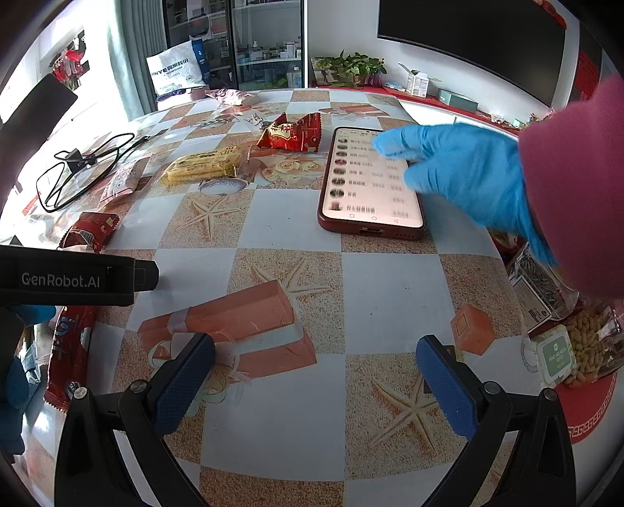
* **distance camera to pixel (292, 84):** 134 cm.
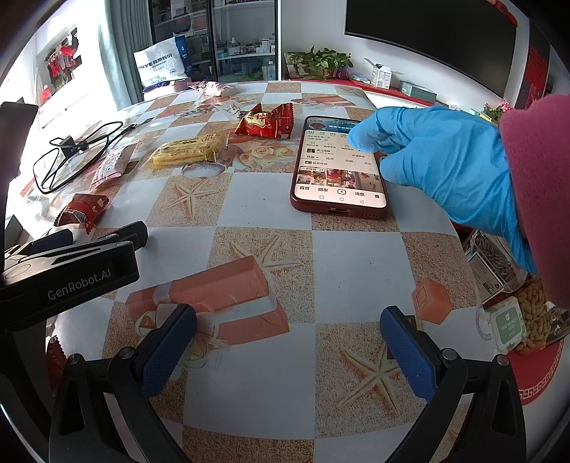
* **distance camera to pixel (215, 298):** 11 cm.
